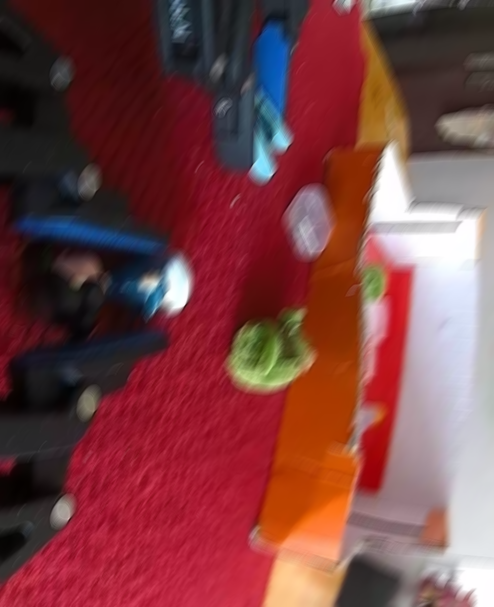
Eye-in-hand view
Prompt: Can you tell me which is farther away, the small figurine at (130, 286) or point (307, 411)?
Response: point (307, 411)

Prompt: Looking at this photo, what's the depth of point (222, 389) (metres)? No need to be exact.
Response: roughly 0.16 m

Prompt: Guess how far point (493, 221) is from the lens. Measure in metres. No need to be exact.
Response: roughly 1.25 m

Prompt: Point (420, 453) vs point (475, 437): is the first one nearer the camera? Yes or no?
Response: yes

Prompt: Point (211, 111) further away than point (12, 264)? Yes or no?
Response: yes

